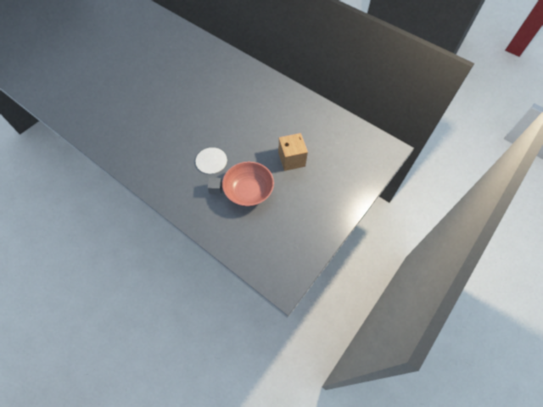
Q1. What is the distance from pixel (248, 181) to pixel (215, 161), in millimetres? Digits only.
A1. 133

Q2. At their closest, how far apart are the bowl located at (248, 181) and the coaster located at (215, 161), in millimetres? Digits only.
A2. 52

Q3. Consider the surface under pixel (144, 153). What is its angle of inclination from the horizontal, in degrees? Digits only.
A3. 0

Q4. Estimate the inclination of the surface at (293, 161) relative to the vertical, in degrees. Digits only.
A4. 0

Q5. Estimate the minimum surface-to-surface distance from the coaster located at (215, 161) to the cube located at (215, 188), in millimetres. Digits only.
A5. 37

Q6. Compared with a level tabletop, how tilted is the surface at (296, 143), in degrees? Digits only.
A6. 1

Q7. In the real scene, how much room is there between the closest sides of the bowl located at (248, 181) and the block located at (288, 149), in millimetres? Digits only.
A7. 55

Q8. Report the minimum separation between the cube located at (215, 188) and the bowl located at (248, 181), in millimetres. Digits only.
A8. 10

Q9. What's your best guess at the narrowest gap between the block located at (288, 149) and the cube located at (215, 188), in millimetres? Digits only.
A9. 202

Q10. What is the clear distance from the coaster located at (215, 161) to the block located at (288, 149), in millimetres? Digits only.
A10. 170

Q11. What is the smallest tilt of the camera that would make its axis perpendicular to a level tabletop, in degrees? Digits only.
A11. 28

